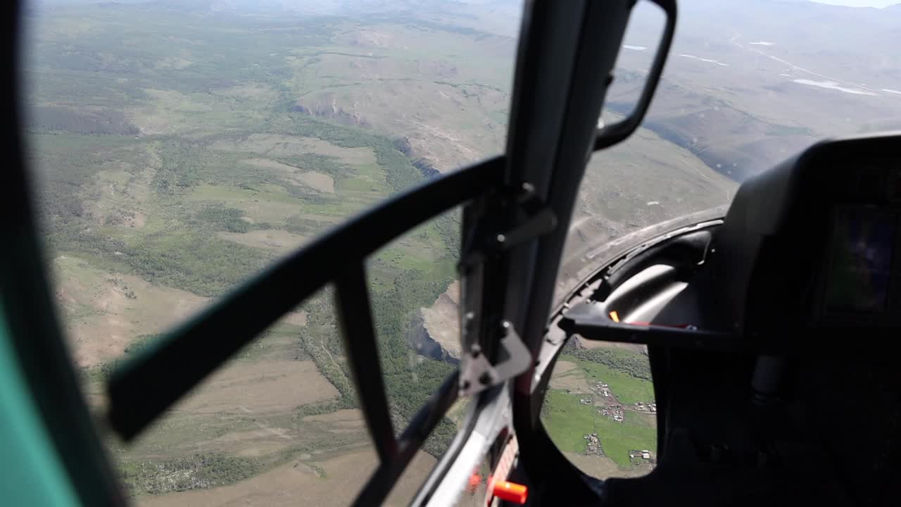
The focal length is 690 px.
For my depth test, please say which of the metal bracket @ (514, 234) and the surface at (852, 242) is the farther object. Answer: The surface at (852, 242) is the more distant one.
Distance between the metal bracket @ (514, 234) and the metal latch @ (495, 372) please
A rough figure will do. Answer: It comes to 20 centimetres.
please estimate depth for the metal latch @ (495, 372)
A rough figure will do. Answer: Its depth is about 88 centimetres.
The surface at (792, 353) vs the surface at (436, 398): is the first one nearer the camera? Answer: no
How much distance lies between the surface at (436, 398) and the surface at (883, 250), point to point? A rough figure will do. Answer: Just about 93 centimetres.
Let me know the depth of the surface at (883, 250). A rough figure will do. Answer: 125 centimetres, roughly.
Give me the direct distance from the surface at (852, 242) to the surface at (792, 353). A rough figure will do. Answer: roughly 23 centimetres
